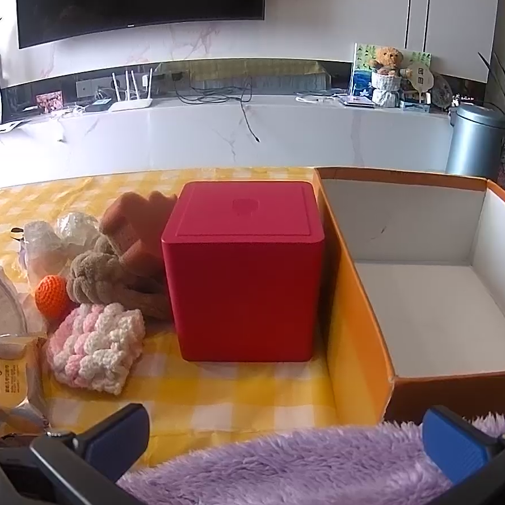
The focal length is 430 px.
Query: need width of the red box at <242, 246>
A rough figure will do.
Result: About 11 centimetres.
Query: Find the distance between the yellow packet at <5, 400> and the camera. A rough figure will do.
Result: About 26 centimetres.
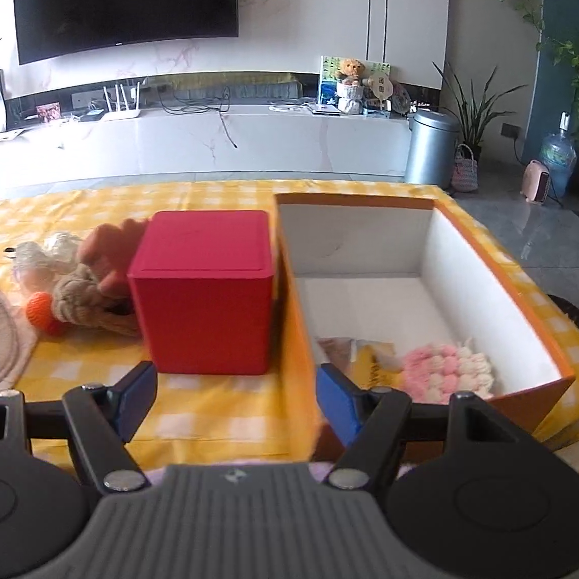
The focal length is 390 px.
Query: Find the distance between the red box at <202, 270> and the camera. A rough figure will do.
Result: About 30 centimetres.
